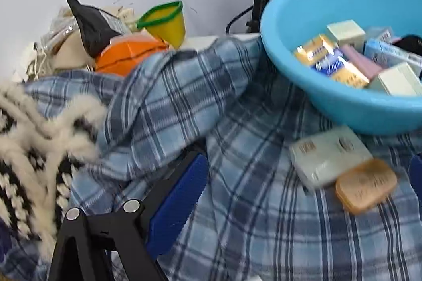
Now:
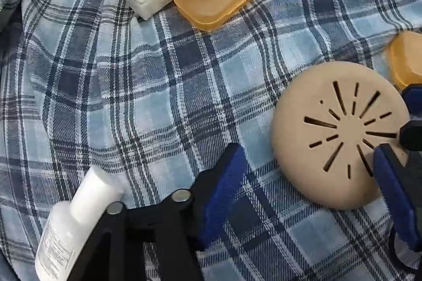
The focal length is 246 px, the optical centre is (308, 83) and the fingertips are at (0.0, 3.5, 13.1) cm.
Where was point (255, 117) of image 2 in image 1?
[375, 275]
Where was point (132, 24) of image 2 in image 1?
[299, 191]
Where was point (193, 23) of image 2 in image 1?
[345, 206]
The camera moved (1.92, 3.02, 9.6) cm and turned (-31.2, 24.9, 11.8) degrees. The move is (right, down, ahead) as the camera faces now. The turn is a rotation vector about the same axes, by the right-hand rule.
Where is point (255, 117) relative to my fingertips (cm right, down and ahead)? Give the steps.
In image 1: (375, 275)
Lens distortion: too large to triangulate
Estimated depth ≈ 13.2 cm
Right of the camera = (x − centre x) × depth ÷ focal length = (255 − 308) × 13.2 ÷ 246 = -2.8 cm
Down from the camera = (y − centre y) × depth ÷ focal length = (117 − 83) × 13.2 ÷ 246 = 1.8 cm
Offset = (right, down, depth) − fingertips = (-2.8, 1.8, 13.2) − (0.0, 3.5, 13.1) = (-2.8, -1.7, 0.1) cm
Between the fingers? maybe
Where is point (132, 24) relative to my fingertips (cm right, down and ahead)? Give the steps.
In image 1: (299, 191)
Lens distortion: too large to triangulate
Estimated depth ≈ 13.5 cm
Right of the camera ≈ -12.2 cm
Down from the camera ≈ -4.1 cm
Offset = (right, down, depth) − fingertips = (-12.2, -4.1, 13.5) − (0.0, 3.5, 13.1) = (-12.2, -7.6, 0.4) cm
Between the fingers? no
